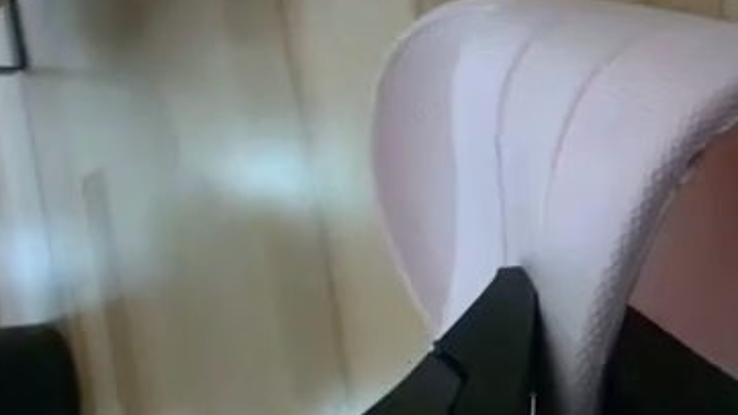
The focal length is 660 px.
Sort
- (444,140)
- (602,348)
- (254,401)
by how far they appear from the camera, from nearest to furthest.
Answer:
1. (602,348)
2. (444,140)
3. (254,401)

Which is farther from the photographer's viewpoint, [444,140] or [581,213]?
[444,140]

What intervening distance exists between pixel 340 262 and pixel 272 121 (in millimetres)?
57

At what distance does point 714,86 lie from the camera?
73mm

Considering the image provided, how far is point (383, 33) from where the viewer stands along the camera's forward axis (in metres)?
0.203

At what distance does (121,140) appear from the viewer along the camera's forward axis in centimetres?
30.8

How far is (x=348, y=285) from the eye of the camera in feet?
0.726

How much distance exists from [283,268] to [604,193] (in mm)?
174

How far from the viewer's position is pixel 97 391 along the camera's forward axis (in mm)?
345

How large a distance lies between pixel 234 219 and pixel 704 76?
20.4 centimetres

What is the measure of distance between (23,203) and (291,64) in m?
0.229

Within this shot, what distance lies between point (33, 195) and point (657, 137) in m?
0.369

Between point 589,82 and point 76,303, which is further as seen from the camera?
point 76,303

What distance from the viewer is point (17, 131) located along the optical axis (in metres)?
0.388

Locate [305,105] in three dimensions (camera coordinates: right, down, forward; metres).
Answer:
(-0.020, -0.035, 0.229)

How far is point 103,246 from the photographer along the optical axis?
327 millimetres

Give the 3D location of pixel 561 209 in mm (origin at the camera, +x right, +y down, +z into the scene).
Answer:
(27, 0, 91)

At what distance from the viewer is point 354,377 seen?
0.731 feet

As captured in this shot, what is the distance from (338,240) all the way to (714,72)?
0.520 feet

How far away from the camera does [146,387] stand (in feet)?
1.010

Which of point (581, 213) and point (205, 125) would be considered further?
point (205, 125)

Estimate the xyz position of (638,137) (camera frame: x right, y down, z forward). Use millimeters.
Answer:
(33, -9, 78)

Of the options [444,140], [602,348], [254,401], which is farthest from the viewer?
[254,401]
